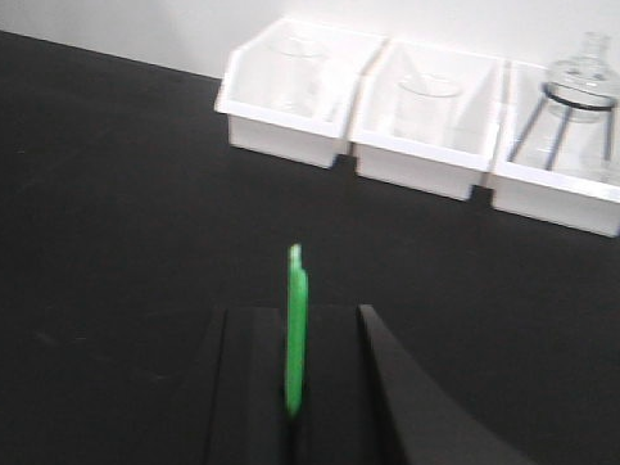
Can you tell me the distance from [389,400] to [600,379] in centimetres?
48.9

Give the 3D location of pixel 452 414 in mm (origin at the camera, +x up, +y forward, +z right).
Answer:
(-24, 87, 19)

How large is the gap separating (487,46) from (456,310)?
1.408ft

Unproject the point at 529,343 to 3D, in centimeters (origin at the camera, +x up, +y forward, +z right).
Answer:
(-9.2, 54.3, 18.2)

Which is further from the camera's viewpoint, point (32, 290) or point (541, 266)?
point (541, 266)

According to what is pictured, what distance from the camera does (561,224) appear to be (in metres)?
0.708

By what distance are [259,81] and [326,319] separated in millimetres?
702

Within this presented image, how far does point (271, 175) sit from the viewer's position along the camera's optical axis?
0.729 metres

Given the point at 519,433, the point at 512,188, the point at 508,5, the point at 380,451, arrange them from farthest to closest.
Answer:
1. the point at 508,5
2. the point at 512,188
3. the point at 519,433
4. the point at 380,451

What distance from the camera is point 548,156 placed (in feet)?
2.292

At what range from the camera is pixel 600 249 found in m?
0.676

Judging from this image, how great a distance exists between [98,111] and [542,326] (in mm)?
598

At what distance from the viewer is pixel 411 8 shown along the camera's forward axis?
32.98 inches

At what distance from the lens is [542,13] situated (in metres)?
0.798

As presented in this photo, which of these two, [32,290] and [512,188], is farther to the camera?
[512,188]

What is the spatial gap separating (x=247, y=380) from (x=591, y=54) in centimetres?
68.3

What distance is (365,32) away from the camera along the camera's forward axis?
2.863ft

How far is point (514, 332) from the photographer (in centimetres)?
55.3

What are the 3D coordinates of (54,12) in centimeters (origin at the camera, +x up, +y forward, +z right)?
(35.5, 99.0, -41.1)

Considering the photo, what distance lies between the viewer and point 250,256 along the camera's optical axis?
1.958 feet

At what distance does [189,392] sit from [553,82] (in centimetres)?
68.1

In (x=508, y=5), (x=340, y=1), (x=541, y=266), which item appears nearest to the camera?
(x=541, y=266)
